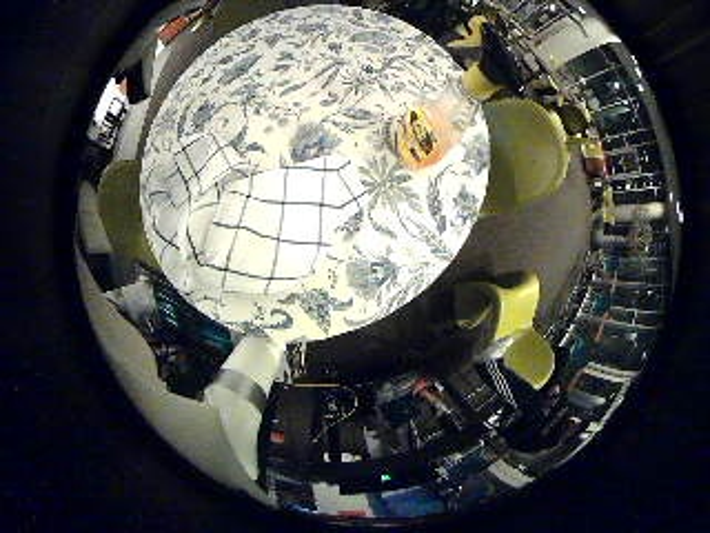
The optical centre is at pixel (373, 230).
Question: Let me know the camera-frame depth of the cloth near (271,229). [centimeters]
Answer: Its depth is about 20.0 centimetres.

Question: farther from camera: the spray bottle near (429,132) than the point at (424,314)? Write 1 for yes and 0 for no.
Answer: 0

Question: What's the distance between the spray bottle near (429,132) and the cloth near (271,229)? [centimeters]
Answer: My estimate is 24.6 centimetres.

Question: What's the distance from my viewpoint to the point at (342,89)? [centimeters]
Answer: 26.8 centimetres, roughly.

